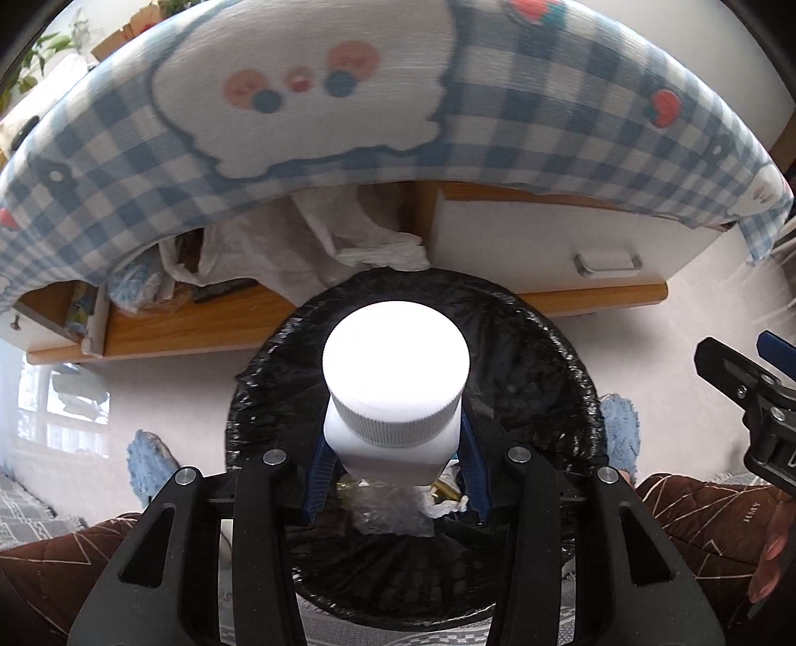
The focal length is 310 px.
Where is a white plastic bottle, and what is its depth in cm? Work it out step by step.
Position in the image: (392, 397)
Edge pixels: (329, 393), (461, 393)
Size in the image = 461 - 329 = 132 px
True size ~ 3.1 cm
Depth = focal length * true size / size in the image = 310 * 3.1 / 132 = 7.3 cm
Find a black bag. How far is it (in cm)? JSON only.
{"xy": [538, 358], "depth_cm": 23.4}
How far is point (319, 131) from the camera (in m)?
0.092
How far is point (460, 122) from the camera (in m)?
0.092
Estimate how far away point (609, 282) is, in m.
0.320
